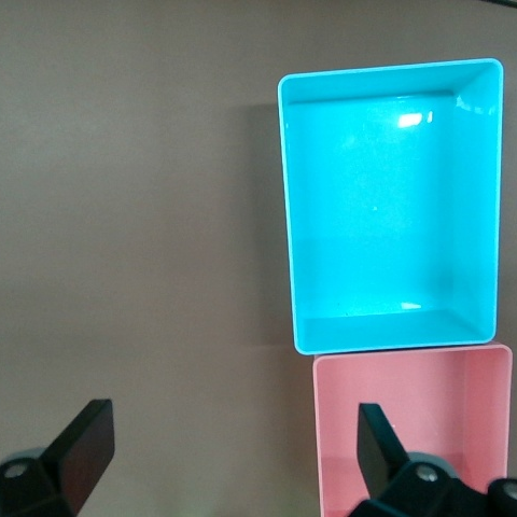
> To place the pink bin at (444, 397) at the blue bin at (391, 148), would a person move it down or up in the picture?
up
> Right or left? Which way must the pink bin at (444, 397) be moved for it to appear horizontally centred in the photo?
left
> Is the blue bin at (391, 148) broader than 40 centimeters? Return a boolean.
false
